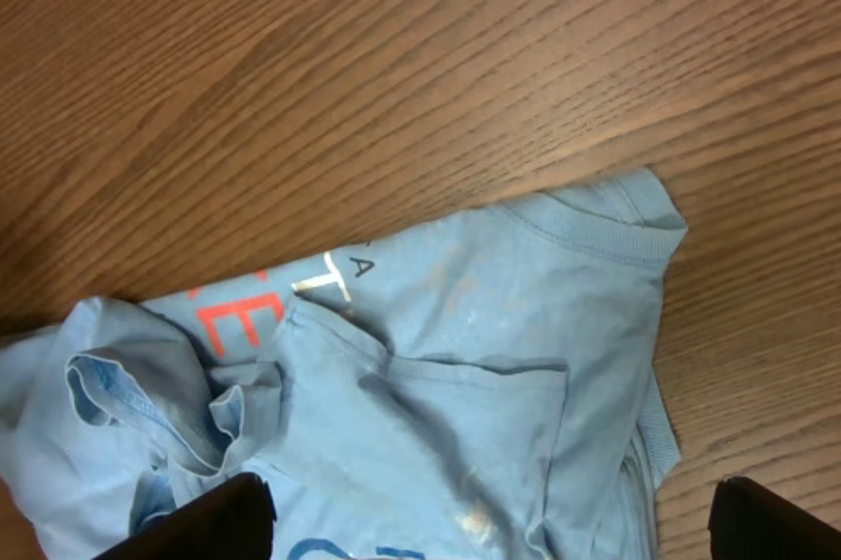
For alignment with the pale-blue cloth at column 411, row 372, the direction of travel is left.
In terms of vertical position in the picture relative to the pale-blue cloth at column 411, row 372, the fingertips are further down.
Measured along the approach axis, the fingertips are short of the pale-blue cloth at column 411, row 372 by 18 centimeters.
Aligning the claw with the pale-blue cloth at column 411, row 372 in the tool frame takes 4 centimeters left and 9 centimeters down.
